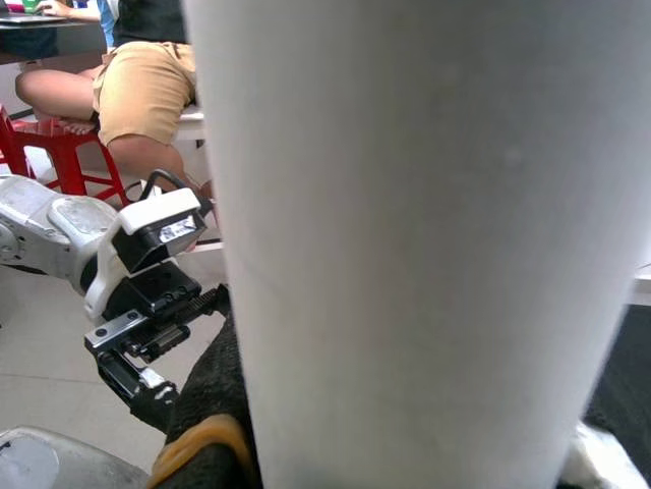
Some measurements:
> Which is the more distant of the surface at (151, 139) and the surface at (151, 275)?
surface at (151, 139)
> Depth to the surface at (146, 340), please. (Unit: m) Leave out the unit.
0.244
> Kindly provide the distance between the surface at (146, 340) and the surface at (145, 202). (Unit: m) Leave out the unit.
0.084
> How far apart are the surface at (206, 308) and the surface at (115, 348) in real space, point to point in m? Leave out the unit.
0.059
> Tell me how far into the scene the surface at (206, 308) sits, measured from the camera. (Unit: m) Leave out the unit.
0.270
> Find the distance between the surface at (228, 474) and the camera. (Unit: m) Leave out the unit.
0.063
